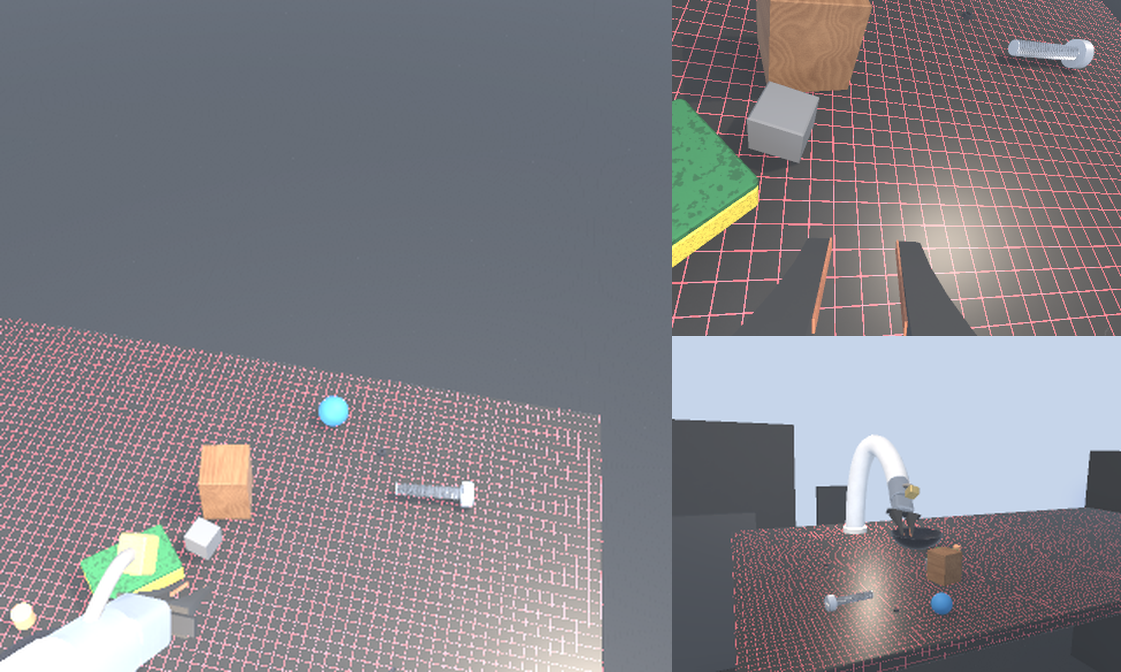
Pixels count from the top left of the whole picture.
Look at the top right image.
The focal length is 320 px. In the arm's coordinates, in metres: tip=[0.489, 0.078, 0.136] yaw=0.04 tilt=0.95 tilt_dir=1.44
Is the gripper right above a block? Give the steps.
Block: at (808, 16)
Spot straight below the gripper: (828, 289)
Offset right in the picture ≈ -0.035 m
Offset up in the picture ≈ 0.126 m
Picture right, in the arm's axes = (cos(yaw), sin(yaw)) = (cos(0.04), sin(0.04)) = (0.999, 0.040)
Picture up, in the arm's axes = (-sin(yaw), cos(yaw)) = (-0.040, 0.999)
Move = offset right * picture right + offset up * picture up = -0.035 * (0.999, 0.040) + 0.126 * (-0.040, 0.999) = (-0.040, 0.124) m
Goal = tip + move = (0.489, 0.078) + (-0.040, 0.124) = (0.449, 0.202) m
Distance to move = sqrt((-0.040)^2 + 0.124^2) = 0.130 m
Lined up (within 0.02 m)? 0.130 >= 0.02, so no
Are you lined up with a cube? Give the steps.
Cube: at (781, 121)
Spot straight below the gripper: (828, 289)
Offset right in the picture ≈ -0.038 m
Offset up in the picture ≈ 0.076 m
Picture right, in the arm's axes = (cos(yaw), sin(yaw)) = (cos(0.04), sin(0.04)) = (0.999, 0.040)
Picture up, in the arm's axes = (-sin(yaw), cos(yaw)) = (-0.040, 0.999)
Move = offset right * picture right + offset up * picture up = -0.038 * (0.999, 0.040) + 0.076 * (-0.040, 0.999) = (-0.041, 0.074) m
Goal = tip + move = (0.489, 0.078) + (-0.041, 0.074) = (0.448, 0.152) m
Distance to move = sqrt((-0.041)^2 + 0.074^2) = 0.085 m
Lined up (within 0.02 m)? 0.085 >= 0.02, so no
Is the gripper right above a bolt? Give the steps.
Bolt: at (1070, 53)
Spot straight below the gripper: (828, 289)
Offset right in the picture ≈ 0.225 m
Offset up in the picture ≈ 0.240 m
Picture right, in the arm's axes = (cos(yaw), sin(yaw)) = (cos(0.04), sin(0.04)) = (0.999, 0.040)
Picture up, in the arm's axes = (-sin(yaw), cos(yaw)) = (-0.040, 0.999)
Move = offset right * picture right + offset up * picture up = 0.225 * (0.999, 0.040) + 0.240 * (-0.040, 0.999) = (0.215, 0.249) m
Goal = tip + move = (0.489, 0.078) + (0.215, 0.249) = (0.704, 0.327) m
Distance to move = sqrt(0.215^2 + 0.249^2) = 0.329 m
Lined up (within 0.02 m)? 0.329 >= 0.02, so no
